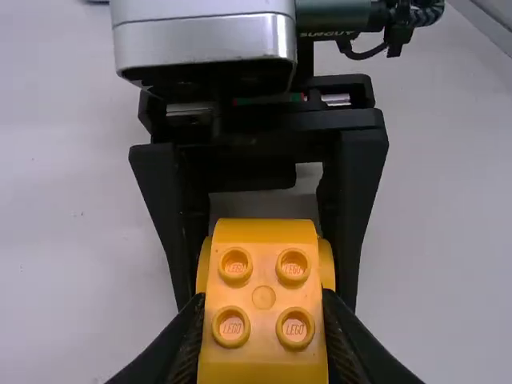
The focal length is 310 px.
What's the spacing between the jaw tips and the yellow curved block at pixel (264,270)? It measures 1.4 cm.
